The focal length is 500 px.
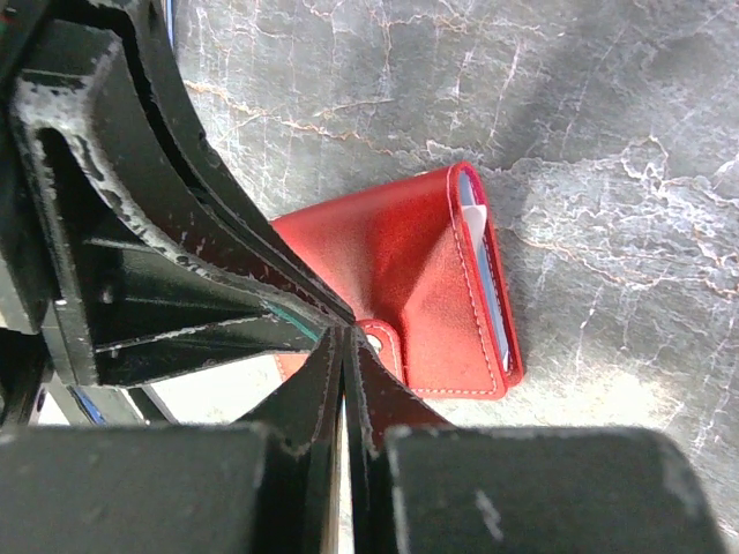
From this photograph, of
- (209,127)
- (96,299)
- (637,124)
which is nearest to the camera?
(96,299)

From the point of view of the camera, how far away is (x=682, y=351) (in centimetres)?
14.0

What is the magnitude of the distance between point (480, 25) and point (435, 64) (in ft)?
0.058

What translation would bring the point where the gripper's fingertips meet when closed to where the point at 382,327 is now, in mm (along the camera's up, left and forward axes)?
(0, -12, 23)

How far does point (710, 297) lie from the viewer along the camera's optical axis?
0.133 m

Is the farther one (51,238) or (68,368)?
(68,368)

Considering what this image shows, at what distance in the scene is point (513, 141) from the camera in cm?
15.3

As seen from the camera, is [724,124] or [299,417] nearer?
[299,417]

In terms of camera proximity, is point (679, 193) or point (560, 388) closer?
point (679, 193)

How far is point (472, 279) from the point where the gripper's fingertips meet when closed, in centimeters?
4.2

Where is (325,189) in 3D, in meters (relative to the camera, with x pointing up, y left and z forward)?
(0.035, 0.018, 0.201)

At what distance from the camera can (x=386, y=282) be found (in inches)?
6.68

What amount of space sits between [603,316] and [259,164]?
15.1 cm

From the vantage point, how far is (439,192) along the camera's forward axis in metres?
0.149

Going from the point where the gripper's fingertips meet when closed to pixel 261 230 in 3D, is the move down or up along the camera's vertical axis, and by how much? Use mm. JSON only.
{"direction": "up", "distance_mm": 30}

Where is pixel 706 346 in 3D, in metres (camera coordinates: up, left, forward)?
(-0.019, -0.090, 0.137)

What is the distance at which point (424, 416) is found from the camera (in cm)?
8.2

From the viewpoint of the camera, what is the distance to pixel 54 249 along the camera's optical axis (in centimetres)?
9.1

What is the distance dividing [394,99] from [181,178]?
0.087 meters

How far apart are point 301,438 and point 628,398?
0.391ft

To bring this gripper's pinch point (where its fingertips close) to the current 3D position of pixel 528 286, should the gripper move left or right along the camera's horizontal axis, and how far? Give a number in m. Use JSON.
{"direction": "right", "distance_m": 0.058}

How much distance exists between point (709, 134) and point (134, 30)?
13.1 cm

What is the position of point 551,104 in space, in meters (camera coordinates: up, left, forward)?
(0.049, -0.052, 0.144)

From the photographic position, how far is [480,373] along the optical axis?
0.525ft

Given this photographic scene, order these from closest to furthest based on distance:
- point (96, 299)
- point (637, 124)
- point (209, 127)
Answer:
point (96, 299) < point (637, 124) < point (209, 127)

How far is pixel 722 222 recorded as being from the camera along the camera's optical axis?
0.419 feet

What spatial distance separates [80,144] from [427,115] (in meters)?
0.119
